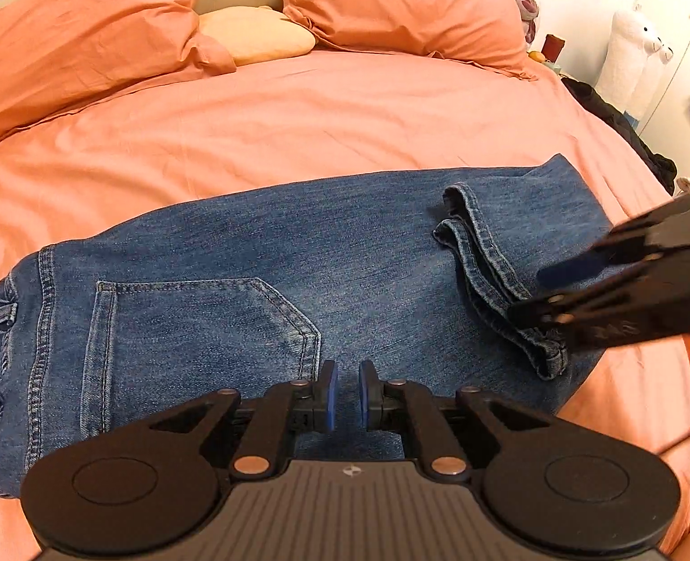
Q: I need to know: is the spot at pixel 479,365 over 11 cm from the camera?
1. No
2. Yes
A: 2.
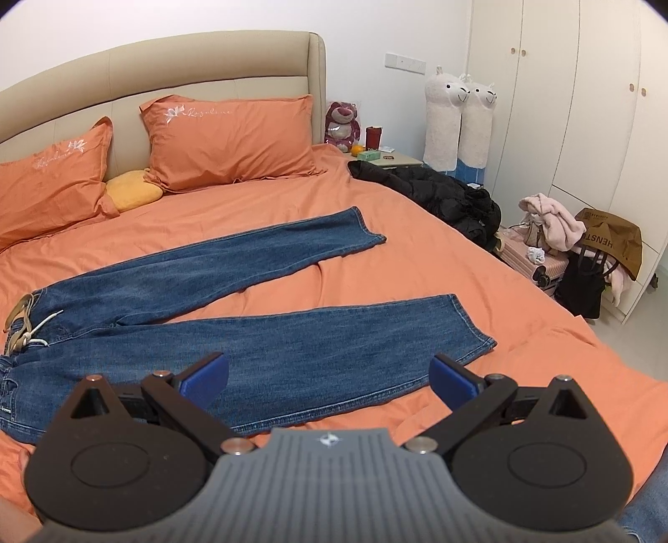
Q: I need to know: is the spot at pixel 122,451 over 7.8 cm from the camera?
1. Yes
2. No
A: 2.
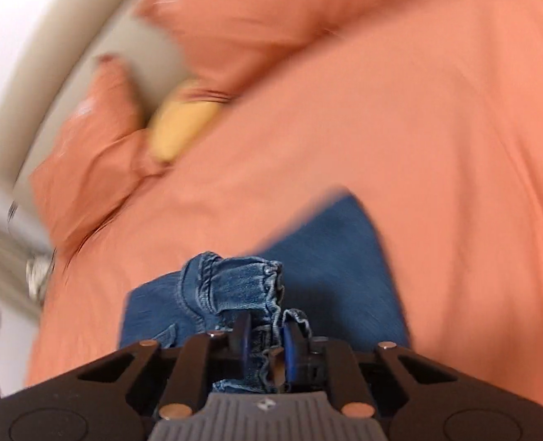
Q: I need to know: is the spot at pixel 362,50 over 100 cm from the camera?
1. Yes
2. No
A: 2.
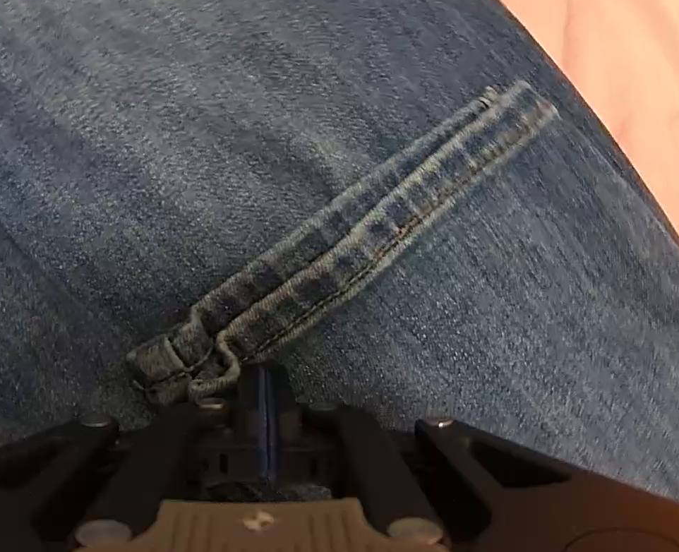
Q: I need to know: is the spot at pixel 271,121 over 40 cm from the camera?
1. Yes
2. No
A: 2.
